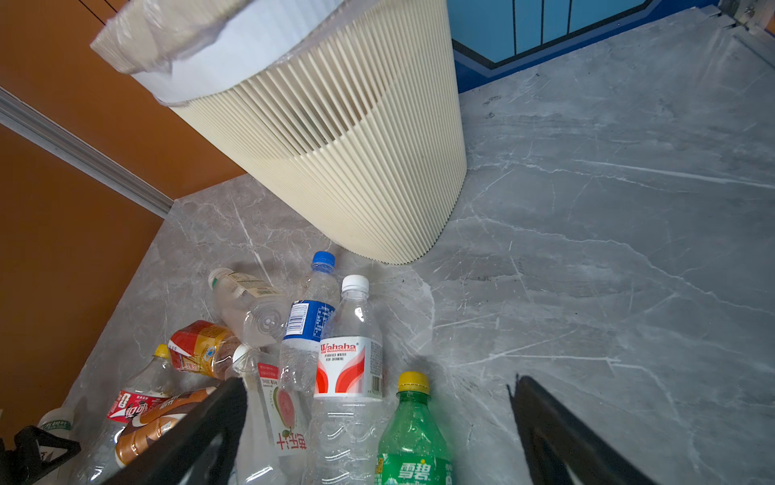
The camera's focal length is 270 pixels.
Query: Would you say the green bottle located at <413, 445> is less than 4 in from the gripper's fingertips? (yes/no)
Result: No.
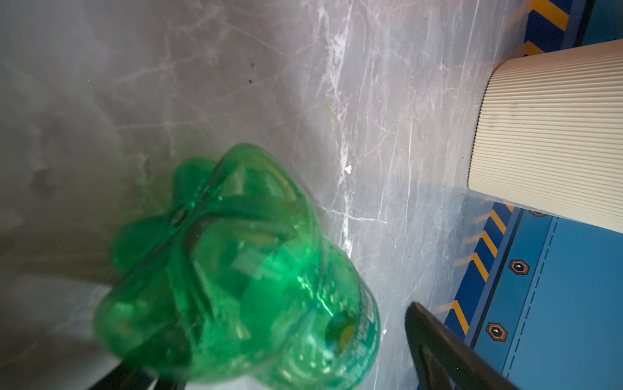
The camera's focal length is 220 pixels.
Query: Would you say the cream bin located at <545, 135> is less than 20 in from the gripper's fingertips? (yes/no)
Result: Yes.
